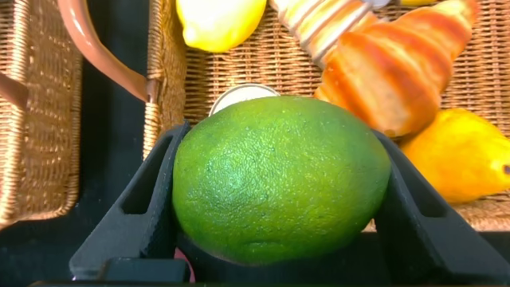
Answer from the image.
Estimate the round green citrus fruit @ (x=278, y=179)'s real width, not how big it looks in the image. (in millimetres) Format: JSON
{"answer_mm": 73}
Which is closer to the camera if you compare the round green citrus fruit @ (x=278, y=179) and the croissant @ (x=398, y=64)? Format: JSON
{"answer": "round green citrus fruit"}
